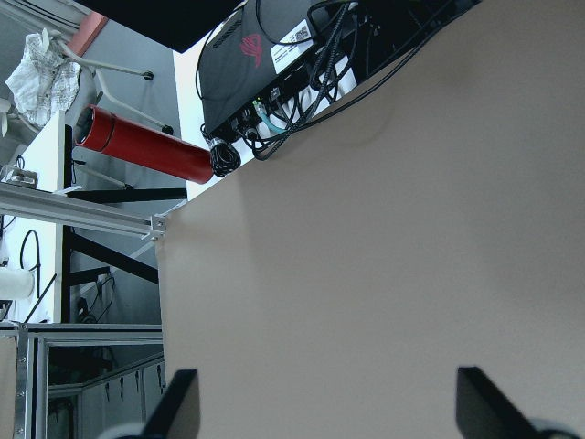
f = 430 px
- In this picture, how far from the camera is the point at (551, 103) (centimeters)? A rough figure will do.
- 36 centimeters
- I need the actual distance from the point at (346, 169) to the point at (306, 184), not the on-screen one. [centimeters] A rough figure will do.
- 6 centimeters
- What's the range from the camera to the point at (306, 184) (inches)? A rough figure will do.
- 21 inches
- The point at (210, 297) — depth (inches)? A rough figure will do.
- 24 inches
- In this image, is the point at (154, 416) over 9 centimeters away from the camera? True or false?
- true
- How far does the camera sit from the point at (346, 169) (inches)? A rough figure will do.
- 20 inches
